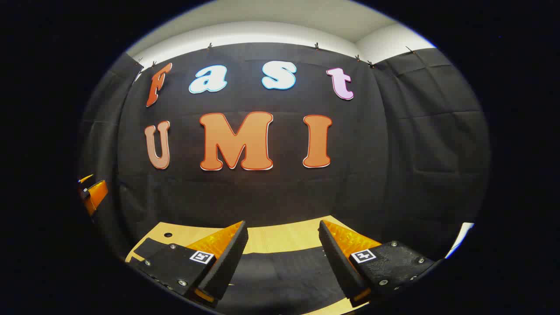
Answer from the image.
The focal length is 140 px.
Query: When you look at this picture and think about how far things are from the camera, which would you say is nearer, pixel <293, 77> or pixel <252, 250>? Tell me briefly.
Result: That's pixel <252, 250>.
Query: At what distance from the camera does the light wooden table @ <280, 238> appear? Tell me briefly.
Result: The depth is 57.6 cm.
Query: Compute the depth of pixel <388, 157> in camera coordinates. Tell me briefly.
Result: Roughly 68.3 cm.
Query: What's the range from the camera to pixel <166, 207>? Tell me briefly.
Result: Estimated at 54.9 cm.
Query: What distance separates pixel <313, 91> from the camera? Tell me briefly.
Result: It's roughly 64.8 cm from the lens.
